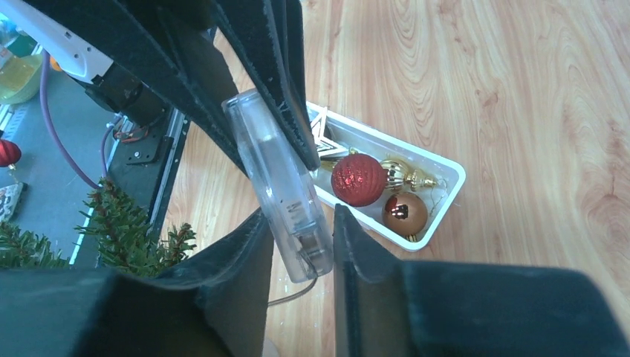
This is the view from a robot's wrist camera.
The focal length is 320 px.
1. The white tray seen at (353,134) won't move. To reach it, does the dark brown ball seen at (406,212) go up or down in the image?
up
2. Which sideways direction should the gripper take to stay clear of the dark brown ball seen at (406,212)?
left
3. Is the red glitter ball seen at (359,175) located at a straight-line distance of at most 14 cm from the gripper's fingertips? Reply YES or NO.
NO.
